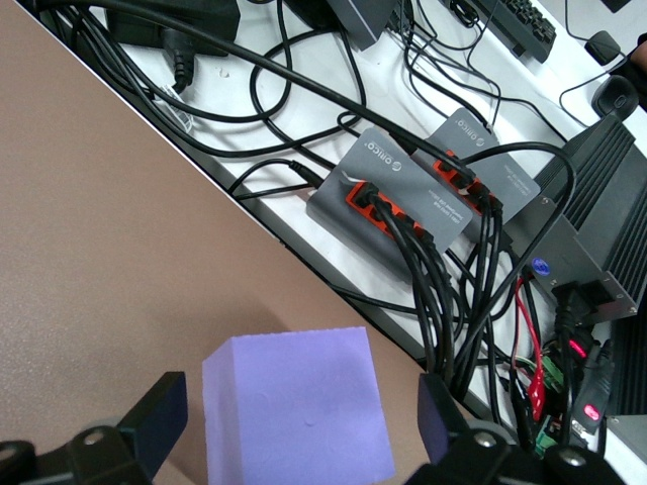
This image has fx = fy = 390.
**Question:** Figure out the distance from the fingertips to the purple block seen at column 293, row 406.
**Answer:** About 1.9cm.

